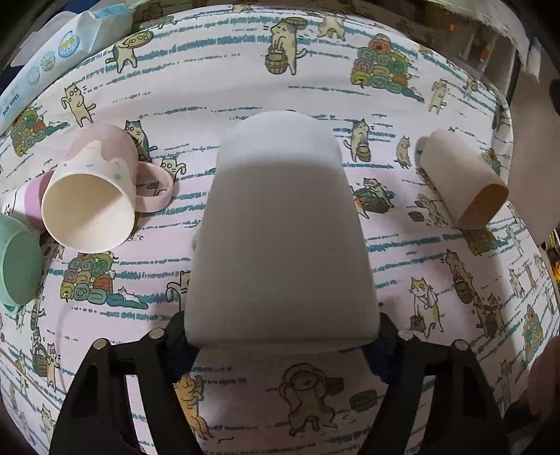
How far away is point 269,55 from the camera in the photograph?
13.0 cm

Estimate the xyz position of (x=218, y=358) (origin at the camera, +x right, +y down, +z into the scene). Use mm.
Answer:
(-34, 71, 103)

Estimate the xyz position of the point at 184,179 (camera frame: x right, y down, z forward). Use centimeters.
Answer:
(-9.2, -5.3, 19.2)

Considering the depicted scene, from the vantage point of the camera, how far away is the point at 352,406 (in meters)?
0.09

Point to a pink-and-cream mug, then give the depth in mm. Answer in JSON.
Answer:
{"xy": [95, 196], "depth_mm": 146}

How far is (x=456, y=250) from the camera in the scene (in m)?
0.15

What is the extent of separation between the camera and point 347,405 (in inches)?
3.41

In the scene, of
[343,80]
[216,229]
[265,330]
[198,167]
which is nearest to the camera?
[265,330]

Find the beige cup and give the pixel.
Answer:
(462, 179)

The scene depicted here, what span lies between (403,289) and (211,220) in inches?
5.18

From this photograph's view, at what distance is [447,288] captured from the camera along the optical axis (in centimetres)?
12.7

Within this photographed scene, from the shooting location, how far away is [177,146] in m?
0.18

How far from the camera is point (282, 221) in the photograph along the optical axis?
87 mm

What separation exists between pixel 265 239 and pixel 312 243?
0.060 ft

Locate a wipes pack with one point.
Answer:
(60, 60)

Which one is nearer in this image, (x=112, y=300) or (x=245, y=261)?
(x=245, y=261)

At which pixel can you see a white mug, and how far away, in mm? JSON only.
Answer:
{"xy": [280, 238], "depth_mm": 83}

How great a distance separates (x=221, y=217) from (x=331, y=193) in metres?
0.05

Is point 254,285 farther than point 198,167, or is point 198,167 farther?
point 198,167

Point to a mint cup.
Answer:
[18,266]

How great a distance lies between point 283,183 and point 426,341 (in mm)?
136

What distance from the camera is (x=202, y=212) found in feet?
0.55

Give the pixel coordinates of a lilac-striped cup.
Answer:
(25, 196)
